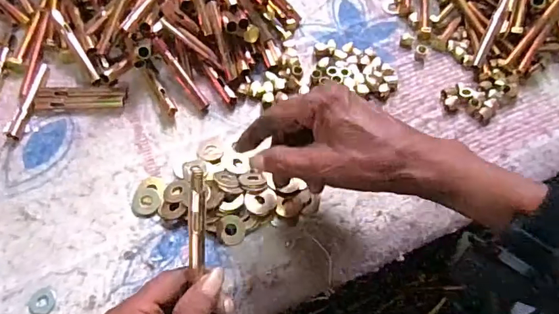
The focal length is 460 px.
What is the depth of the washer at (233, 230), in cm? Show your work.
Opposite edges: (230, 214), (230, 246)
Actual size ~ 2.7 cm
Size in pixels = 246 - 214 = 32 px
Distance = focal length * actual size / size in pixels = 460 * 2.7 / 32 = 38.8 cm
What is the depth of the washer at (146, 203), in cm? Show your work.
Opposite edges: (131, 202), (161, 202)
Actual size ~ 2.6 cm
Size in pixels = 161 - 131 = 30 px
Distance = focal length * actual size / size in pixels = 460 * 2.6 / 30 = 39.9 cm
